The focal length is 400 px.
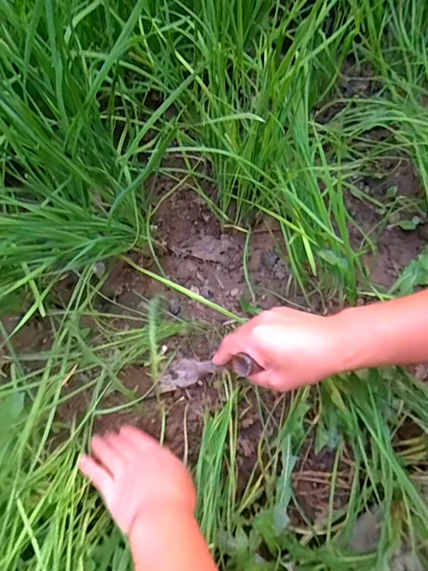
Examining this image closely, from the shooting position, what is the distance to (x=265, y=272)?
1.944 ft

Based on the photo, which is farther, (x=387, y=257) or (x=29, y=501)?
(x=387, y=257)

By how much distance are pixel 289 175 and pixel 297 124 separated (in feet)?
0.21

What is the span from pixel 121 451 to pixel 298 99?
1.513 ft

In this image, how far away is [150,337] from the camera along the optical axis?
0.47 metres

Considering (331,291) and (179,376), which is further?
(331,291)

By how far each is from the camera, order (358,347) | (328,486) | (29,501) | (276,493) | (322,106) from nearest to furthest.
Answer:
(358,347), (29,501), (276,493), (328,486), (322,106)

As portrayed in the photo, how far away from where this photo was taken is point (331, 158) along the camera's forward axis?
638 mm

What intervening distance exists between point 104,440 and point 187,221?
1.039 ft

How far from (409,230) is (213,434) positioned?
1.258ft

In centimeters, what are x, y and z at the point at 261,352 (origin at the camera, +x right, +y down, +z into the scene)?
(4.3, 6.1, 36.8)

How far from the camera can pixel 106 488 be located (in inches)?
16.60

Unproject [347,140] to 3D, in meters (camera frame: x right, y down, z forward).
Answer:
(0.197, -0.215, 0.599)

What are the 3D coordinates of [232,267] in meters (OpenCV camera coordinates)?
(0.028, -0.027, 0.596)

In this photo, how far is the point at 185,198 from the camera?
2.027ft

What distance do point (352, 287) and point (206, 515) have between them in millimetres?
303

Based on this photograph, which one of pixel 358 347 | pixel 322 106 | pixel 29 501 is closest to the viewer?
pixel 358 347

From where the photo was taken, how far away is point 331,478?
0.50m

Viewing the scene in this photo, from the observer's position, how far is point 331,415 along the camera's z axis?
44.0 cm

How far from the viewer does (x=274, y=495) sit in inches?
17.71

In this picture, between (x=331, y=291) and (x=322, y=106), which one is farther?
(x=322, y=106)

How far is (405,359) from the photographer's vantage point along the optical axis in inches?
13.80

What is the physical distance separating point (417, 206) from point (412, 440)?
0.29 metres
